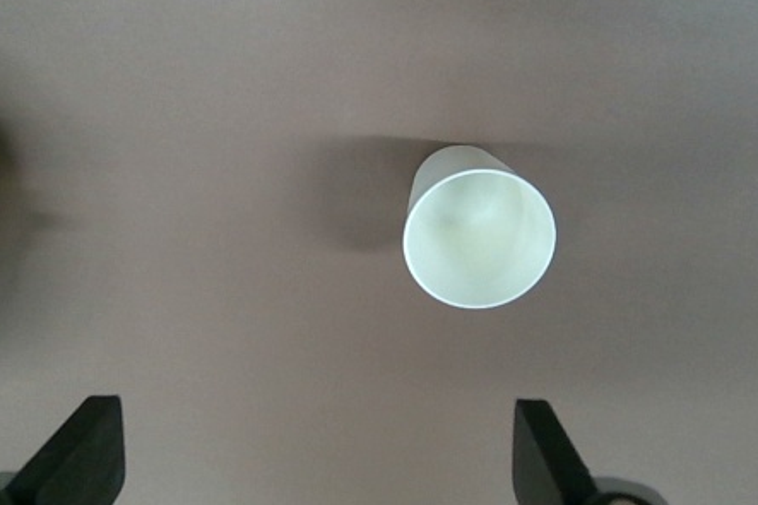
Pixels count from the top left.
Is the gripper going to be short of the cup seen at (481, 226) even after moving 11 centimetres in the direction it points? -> yes
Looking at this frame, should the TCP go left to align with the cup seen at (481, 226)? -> no
